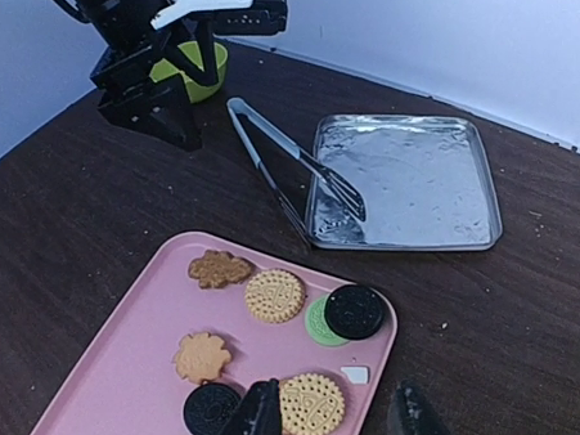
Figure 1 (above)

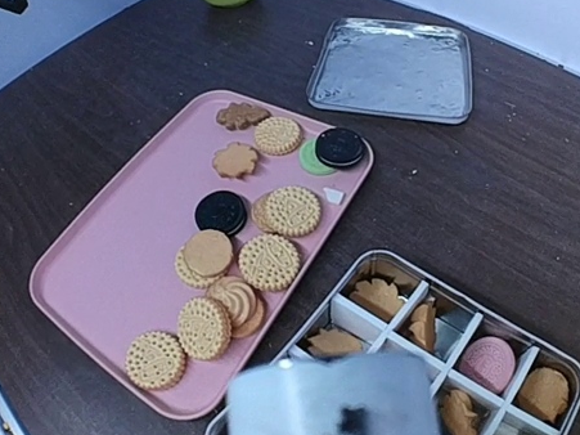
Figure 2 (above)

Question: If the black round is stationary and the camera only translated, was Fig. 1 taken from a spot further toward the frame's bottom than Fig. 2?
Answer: no

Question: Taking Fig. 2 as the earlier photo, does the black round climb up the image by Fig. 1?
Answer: no

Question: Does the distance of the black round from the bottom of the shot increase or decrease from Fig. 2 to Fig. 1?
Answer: decrease

